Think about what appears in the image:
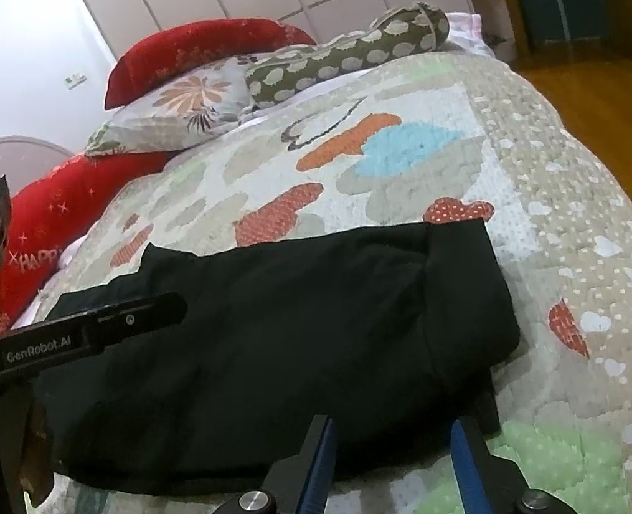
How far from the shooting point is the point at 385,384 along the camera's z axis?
13.3 cm

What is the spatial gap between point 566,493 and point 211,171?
593 millimetres

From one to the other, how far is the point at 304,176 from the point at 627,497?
35.5 centimetres

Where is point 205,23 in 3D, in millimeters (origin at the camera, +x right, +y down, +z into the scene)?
(-321, -634, 868)

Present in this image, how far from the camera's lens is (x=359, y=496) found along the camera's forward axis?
0.411 ft

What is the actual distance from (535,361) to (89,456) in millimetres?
263

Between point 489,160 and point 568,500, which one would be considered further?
point 489,160

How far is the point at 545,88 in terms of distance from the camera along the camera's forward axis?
1662 mm

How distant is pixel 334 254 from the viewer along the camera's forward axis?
209 millimetres

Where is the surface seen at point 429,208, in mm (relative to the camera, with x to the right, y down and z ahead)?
(73, -34, 246)

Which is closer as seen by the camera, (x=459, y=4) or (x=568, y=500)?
(x=568, y=500)

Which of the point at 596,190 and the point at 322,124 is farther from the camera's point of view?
the point at 322,124

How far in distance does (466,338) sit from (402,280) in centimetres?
4.6

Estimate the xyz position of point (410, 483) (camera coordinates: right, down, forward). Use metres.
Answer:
(0.032, 0.082, 0.119)

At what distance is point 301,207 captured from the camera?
12.81 inches

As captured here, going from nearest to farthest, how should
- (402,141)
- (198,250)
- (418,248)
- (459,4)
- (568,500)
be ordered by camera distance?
(568,500)
(418,248)
(402,141)
(198,250)
(459,4)

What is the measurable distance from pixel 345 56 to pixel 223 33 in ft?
1.444

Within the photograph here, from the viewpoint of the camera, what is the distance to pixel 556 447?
9.6cm

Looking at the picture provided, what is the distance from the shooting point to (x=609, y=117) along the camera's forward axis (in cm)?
123.6

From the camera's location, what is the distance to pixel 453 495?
107mm

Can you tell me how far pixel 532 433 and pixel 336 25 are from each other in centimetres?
227.5

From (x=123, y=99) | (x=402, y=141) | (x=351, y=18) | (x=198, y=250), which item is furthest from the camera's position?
(x=351, y=18)

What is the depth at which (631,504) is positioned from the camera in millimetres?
68
